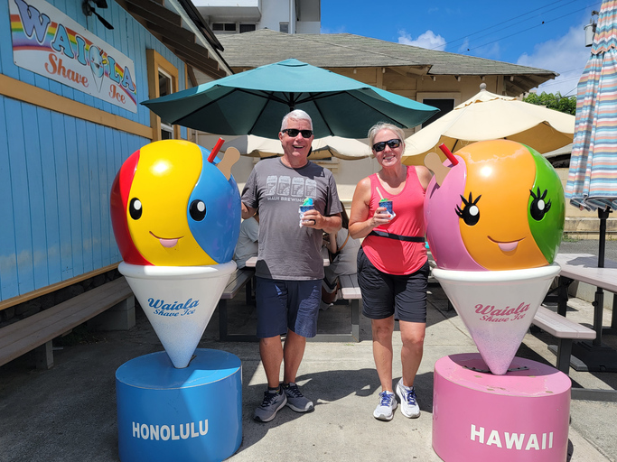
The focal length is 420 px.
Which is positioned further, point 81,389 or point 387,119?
point 387,119

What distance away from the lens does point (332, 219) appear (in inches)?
104

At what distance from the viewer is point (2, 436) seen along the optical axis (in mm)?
2555

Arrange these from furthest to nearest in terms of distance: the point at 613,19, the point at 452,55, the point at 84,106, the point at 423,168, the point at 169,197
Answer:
the point at 452,55, the point at 84,106, the point at 613,19, the point at 423,168, the point at 169,197

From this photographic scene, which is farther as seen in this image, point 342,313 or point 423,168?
point 342,313

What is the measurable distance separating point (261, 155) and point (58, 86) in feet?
14.9

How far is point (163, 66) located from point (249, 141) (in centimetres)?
180

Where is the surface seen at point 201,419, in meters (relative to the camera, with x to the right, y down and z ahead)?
(-0.56, 0.99, 2.21)

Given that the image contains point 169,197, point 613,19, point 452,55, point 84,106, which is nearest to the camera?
point 169,197

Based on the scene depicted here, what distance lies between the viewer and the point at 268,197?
266cm

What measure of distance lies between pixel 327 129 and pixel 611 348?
382 centimetres

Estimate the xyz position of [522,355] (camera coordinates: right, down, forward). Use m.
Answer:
(2.03, 1.18, 4.04)

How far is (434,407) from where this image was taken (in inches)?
95.0

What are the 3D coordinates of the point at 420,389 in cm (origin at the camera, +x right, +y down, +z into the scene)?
(86, 122, 325)

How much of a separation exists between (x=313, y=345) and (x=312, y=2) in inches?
1429

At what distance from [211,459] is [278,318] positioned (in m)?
0.87

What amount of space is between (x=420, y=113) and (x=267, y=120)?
204 cm

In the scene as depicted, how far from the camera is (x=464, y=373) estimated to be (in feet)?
7.76

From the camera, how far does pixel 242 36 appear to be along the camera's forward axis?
40.4 feet

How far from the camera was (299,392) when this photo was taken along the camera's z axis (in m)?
2.96

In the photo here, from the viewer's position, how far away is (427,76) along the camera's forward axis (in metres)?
10.5

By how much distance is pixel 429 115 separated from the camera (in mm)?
4247
